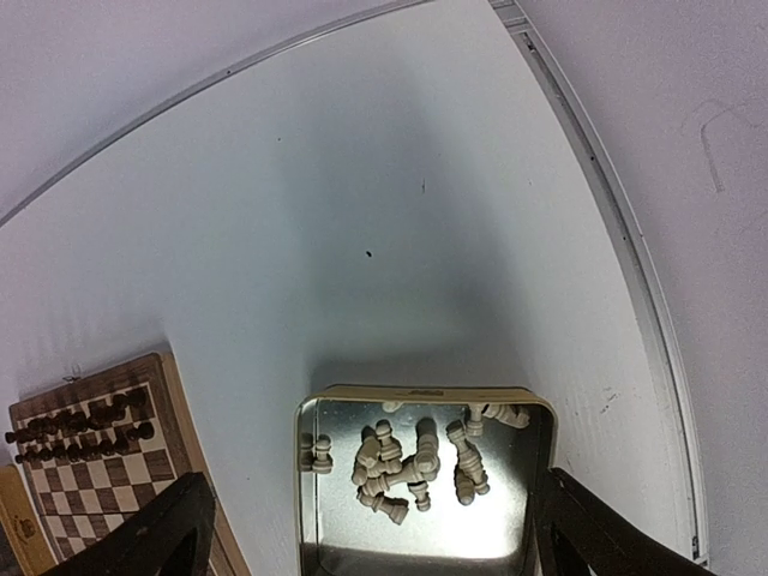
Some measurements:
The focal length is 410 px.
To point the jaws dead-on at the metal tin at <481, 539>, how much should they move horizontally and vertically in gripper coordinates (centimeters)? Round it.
The sideways and vertical offset from the gripper's axis to the metal tin at <481, 539> is 9 cm to the right and 23 cm down.
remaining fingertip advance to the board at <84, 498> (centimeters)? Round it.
The board at <84, 498> is 14 cm ahead.
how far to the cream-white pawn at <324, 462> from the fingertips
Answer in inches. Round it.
Estimated at 9 in.
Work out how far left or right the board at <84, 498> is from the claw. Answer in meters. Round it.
For the board at <84, 498>: 0.31 m to the left.
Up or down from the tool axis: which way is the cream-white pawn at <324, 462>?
In the tool frame, pointing straight at the cream-white pawn at <324, 462> requires the gripper to move down.
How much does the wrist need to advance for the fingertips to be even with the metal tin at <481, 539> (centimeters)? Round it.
About 11 cm.
